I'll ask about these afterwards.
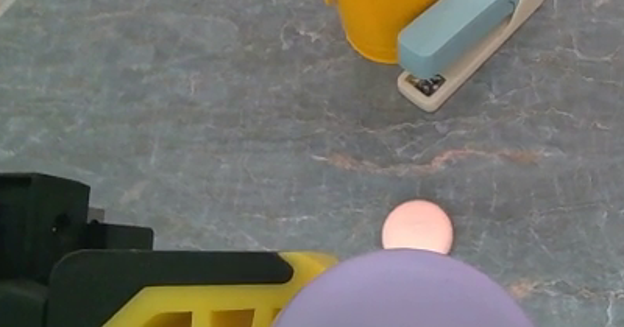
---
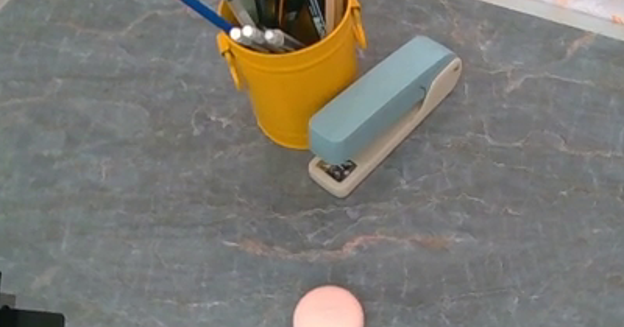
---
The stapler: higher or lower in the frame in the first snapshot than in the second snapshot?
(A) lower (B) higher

B

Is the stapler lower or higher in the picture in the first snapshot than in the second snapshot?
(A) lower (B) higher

B

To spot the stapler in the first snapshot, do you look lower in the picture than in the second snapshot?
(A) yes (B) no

B

